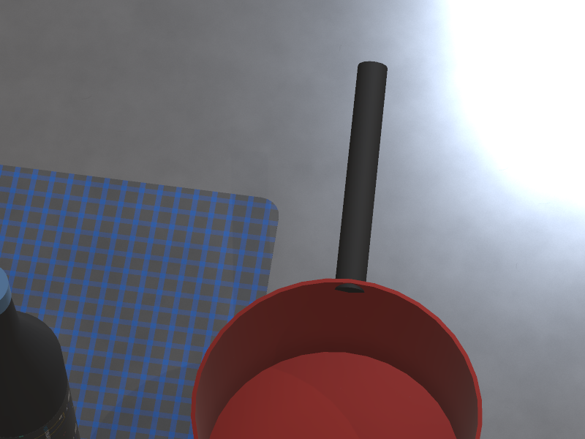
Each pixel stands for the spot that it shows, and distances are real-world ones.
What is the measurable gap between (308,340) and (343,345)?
0.094 ft

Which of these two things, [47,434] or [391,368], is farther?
[391,368]

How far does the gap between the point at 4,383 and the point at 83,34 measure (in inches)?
18.01

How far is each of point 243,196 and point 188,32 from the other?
0.523ft

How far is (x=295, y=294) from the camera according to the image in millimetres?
1547

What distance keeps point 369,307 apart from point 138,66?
324 millimetres

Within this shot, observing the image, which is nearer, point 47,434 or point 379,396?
point 47,434

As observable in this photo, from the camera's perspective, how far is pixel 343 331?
1.61 m

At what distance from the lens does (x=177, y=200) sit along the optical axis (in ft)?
5.58

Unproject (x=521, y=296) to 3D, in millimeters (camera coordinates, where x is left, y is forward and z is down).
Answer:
(-175, 1664, 59)

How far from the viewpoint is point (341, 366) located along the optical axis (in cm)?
163.1

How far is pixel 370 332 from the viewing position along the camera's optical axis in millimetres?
1600

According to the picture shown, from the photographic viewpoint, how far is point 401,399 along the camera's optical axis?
161.8 centimetres

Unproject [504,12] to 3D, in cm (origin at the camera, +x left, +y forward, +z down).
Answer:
(-17.3, 178.7, -17.0)

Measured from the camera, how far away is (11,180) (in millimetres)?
1709

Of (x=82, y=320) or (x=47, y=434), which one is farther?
(x=82, y=320)

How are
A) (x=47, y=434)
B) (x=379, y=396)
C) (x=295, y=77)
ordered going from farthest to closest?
(x=295, y=77), (x=379, y=396), (x=47, y=434)

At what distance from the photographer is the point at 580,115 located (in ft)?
5.71

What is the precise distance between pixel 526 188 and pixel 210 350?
33.0cm

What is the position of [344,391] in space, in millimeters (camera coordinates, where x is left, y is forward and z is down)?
(-38, 1621, 127)

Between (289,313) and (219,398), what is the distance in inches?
3.29

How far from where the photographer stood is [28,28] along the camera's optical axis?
1.78 metres

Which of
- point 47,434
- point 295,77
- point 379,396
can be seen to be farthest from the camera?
point 295,77
